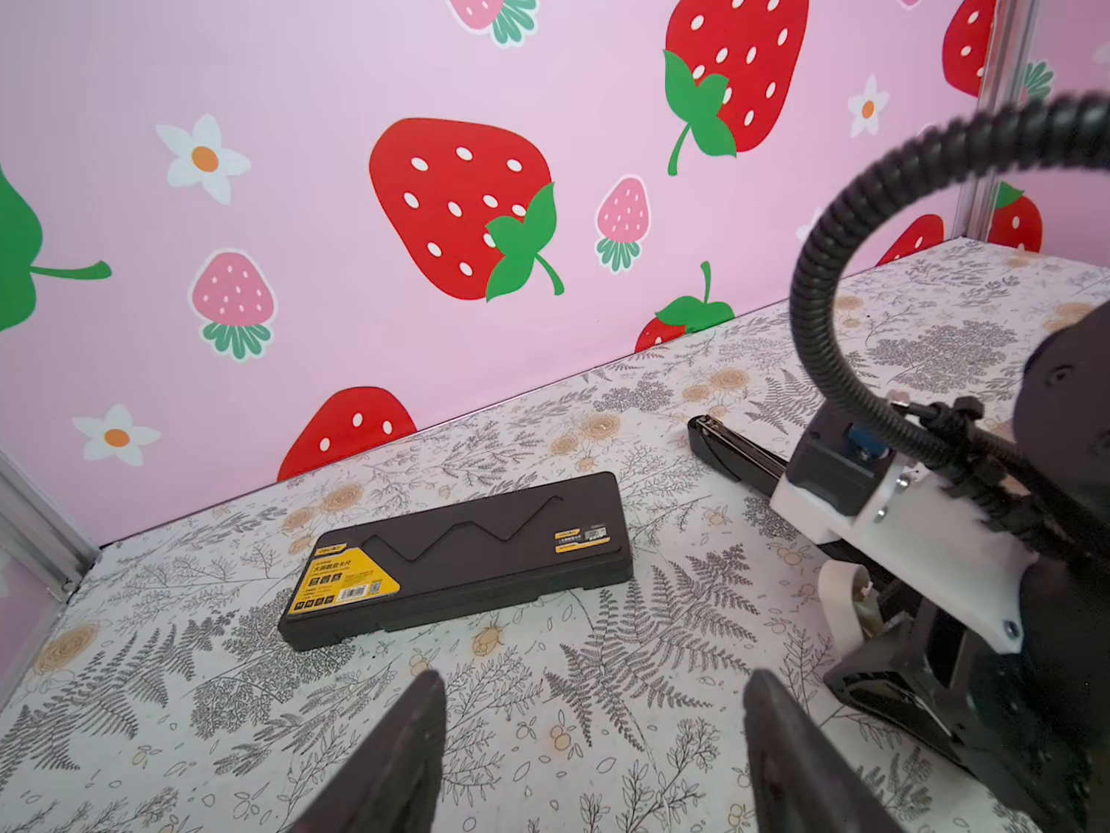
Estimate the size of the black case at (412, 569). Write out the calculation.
Physical span: about 24.4 cm
Edge pixels: (291, 596), (625, 524)
Span in the image = sqrt((625 - 291)^2 + (596 - 524)^2) = 342 px
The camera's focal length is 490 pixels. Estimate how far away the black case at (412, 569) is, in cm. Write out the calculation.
Depth = focal length * physical span / span in the image = 490 * 24.4 / 342 = 35.0 cm
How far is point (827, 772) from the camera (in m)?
0.067
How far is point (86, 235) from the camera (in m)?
0.418
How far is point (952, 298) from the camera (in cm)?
57.9
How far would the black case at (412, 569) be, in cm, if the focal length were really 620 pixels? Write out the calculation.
Depth = focal length * physical span / span in the image = 620 * 24.4 / 342 = 44.2 cm
